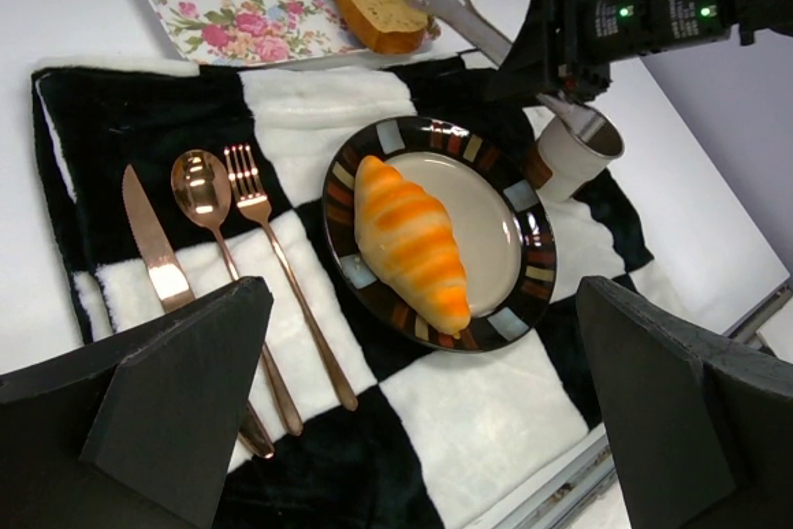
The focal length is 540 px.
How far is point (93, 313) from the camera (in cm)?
31.4
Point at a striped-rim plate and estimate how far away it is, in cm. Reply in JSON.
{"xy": [527, 235], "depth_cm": 50.2}
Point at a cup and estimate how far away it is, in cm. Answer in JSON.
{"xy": [574, 146], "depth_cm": 50.3}
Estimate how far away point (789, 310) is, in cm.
69.9
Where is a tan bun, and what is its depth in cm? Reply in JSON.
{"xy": [376, 10], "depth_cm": 53.8}
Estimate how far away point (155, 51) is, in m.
0.431
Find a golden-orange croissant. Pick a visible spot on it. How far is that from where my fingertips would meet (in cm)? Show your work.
Where the fingertips would meet: pixel (420, 287), depth: about 14.9 cm
Golden-orange croissant: pixel (408, 238), depth: about 39.2 cm
Forward = object depth - fingertip depth = 39.2 - 14.9 = 24.3 cm
Right of the fingertips: about -1.9 cm
Down from the fingertips: about -0.9 cm
Straight-line distance = sqrt(forward^2 + right^2 + down^2) = sqrt(24.3^2 + (-1.9)^2 + (-0.9)^2) = 24.4 cm
